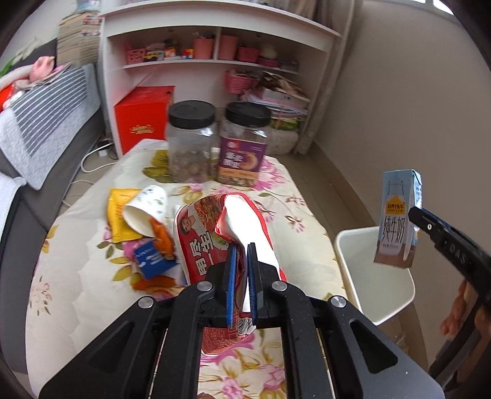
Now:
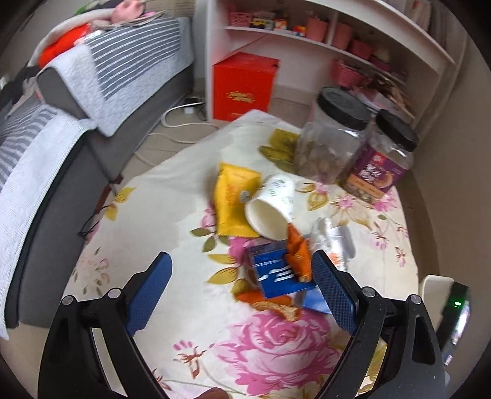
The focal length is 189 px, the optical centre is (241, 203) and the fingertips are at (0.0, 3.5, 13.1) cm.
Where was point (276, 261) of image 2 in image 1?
[149, 250]
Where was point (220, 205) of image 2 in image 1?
[113, 221]
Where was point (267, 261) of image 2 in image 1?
[143, 251]
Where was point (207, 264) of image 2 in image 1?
[110, 267]
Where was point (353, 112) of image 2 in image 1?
[196, 115]
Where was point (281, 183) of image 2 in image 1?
[148, 191]
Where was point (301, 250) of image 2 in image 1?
[161, 234]
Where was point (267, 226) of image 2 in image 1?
[147, 227]
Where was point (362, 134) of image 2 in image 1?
[210, 130]
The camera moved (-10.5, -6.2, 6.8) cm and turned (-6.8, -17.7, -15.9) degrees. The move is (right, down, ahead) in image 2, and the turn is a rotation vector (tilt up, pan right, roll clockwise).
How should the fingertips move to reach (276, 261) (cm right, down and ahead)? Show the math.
Same point in image 1: (149, 250)
Lens distortion: too large to triangulate
Depth by eye ≈ 21.9 cm
Right of the camera ≈ 4.1 cm
Down from the camera ≈ 7.1 cm
From the fingertips = (right, down, depth) − fingertips = (4.1, 7.1, 21.9) − (0.0, 3.5, 13.1) = (4.1, 3.6, 8.8) cm
Between the fingers? no
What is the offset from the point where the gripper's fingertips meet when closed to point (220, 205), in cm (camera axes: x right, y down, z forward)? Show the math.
Same point in image 1: (113, 221)
Lens distortion: too large to triangulate
Depth by eye ≈ 28.0 cm
Right of the camera = (x − centre x) × depth / focal length = (220 − 241) × 28.0 / 189 = -3.1 cm
Down from the camera = (y − centre y) × depth / focal length = (205 − 203) × 28.0 / 189 = 0.3 cm
From the fingertips = (right, down, depth) − fingertips = (-3.1, 0.3, 28.0) − (0.0, 3.5, 13.1) = (-3.1, -3.2, 14.9) cm
Between the fingers? no
